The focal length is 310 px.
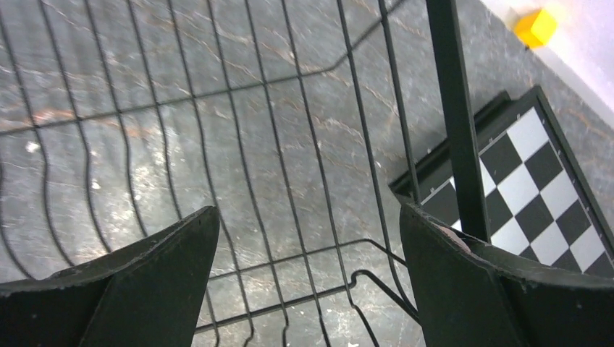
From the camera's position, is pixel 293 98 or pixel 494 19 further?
pixel 494 19

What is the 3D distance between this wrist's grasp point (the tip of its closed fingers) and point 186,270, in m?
0.060

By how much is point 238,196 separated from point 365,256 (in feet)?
0.430

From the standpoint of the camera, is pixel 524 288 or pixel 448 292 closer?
pixel 524 288

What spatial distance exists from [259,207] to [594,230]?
0.334 meters

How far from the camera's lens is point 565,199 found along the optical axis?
299 millimetres

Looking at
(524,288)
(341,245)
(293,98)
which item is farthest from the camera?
(341,245)

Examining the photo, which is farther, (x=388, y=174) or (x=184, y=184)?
(x=388, y=174)

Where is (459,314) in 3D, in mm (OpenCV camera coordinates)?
(43, 40, 89)

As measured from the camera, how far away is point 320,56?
0.267 meters

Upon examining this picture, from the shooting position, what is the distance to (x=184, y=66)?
0.795 ft

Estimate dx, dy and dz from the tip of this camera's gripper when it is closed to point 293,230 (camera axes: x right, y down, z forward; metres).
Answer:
(-0.014, 0.031, 0.127)

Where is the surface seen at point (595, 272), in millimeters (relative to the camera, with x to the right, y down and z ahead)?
(292, 101, 319)

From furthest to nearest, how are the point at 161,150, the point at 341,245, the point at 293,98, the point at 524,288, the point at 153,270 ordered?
the point at 341,245 > the point at 293,98 > the point at 161,150 > the point at 153,270 > the point at 524,288

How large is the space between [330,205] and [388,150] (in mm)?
75

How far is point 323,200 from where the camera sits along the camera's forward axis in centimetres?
28.1

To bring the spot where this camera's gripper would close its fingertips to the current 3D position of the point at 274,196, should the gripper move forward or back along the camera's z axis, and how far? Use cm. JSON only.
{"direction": "forward", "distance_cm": 12.0}

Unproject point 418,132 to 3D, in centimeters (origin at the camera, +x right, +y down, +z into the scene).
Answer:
(10.2, -4.0, 29.6)

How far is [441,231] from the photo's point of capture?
10.7 cm

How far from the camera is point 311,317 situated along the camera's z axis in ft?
0.950

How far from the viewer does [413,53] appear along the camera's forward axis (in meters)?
0.287

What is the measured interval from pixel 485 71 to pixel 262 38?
219mm

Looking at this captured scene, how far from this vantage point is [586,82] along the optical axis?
343 millimetres

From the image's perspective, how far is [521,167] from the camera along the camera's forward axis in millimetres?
283

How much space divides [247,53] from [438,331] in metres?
0.232

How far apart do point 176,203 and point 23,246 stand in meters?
0.110

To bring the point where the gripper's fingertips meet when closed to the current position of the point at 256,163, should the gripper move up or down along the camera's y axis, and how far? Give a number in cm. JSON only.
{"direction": "up", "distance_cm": 2.8}
